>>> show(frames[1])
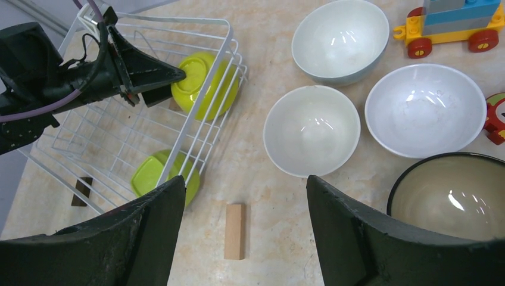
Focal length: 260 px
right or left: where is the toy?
Right.
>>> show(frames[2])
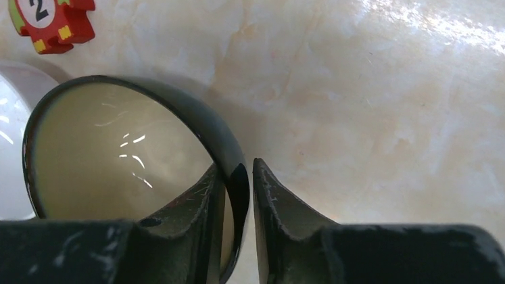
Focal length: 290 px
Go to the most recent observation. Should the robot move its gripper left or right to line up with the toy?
Left.
